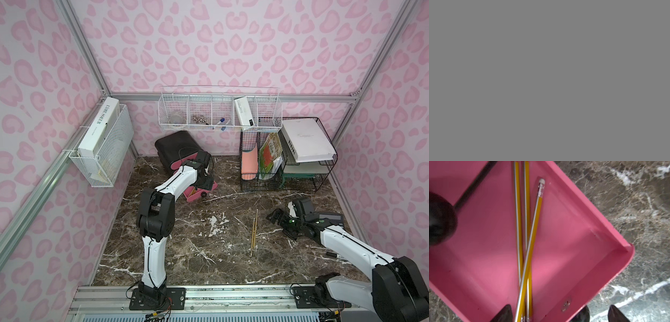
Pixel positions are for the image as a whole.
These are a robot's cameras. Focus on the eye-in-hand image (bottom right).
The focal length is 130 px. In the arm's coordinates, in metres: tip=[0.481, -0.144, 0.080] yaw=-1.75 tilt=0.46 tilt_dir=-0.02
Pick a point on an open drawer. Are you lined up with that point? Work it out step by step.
Open drawer: pixel (476, 248)
Where the gripper would land: (563, 283)
Offset right in the image: about -0.109 m
Offset up in the image: about 0.041 m
Image right, in the arm's axes = (cos(yaw), sin(yaw)) = (cos(-1.75), sin(-1.75)) = (-0.178, -0.984)
Image up, in the arm's axes = (-sin(yaw), cos(yaw)) = (0.984, -0.178)
Move = offset right * image right + offset up * image up = -0.109 * (-0.178, -0.984) + 0.041 * (0.984, -0.178) = (0.060, 0.100) m
Goal = tip + move = (0.481, -0.144) + (0.060, 0.100) = (0.541, -0.044) m
Length of the move = sqrt(0.060^2 + 0.100^2) = 0.117 m
Lined up (within 0.02 m)? 0.117 >= 0.02, so no
